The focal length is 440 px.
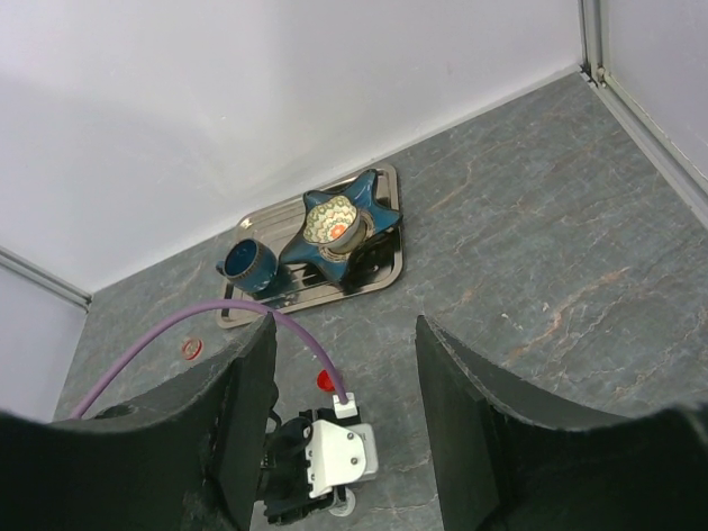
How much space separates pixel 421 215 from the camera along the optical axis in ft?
2.246

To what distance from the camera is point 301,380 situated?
2.036 ft

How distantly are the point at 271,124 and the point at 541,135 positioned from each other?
441 millimetres

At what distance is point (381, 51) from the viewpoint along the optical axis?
2.246ft

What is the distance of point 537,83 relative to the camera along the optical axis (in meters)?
0.726

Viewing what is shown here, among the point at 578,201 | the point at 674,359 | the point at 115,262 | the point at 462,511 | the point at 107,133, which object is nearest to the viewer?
the point at 462,511

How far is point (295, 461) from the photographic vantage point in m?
0.400

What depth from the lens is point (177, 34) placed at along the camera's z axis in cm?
63.8

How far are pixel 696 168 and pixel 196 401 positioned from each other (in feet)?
2.078

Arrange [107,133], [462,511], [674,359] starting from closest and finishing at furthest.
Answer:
[462,511] < [674,359] < [107,133]

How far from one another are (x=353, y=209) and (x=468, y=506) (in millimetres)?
626

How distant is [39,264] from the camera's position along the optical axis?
3.214 feet

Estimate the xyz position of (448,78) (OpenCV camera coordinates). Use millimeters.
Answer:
(158, -311, 727)

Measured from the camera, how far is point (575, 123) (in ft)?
2.108

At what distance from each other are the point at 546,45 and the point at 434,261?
405 mm

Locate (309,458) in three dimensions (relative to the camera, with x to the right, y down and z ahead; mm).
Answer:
(-40, 175, 397)

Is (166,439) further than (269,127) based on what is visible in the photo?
No

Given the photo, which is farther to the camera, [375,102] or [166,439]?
[375,102]

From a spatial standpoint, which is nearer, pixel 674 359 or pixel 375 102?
pixel 674 359

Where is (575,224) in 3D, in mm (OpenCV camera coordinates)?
(281, -52, 555)

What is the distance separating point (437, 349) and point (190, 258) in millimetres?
889

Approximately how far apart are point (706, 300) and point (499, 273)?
0.695 feet

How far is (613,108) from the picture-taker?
627 mm
